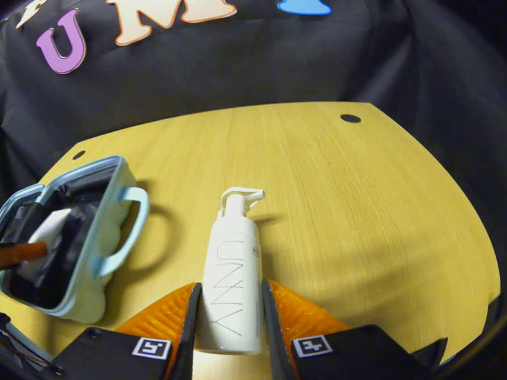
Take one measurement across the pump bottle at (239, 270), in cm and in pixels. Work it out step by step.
Actual span ≈ 4.2 cm
Opposite edges: (204, 269), (261, 272)
Span in pixels = √((261 − 204)² + (272 − 269)²) = 57 px
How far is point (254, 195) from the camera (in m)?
0.238
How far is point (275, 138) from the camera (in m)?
0.474
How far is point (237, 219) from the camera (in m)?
0.188
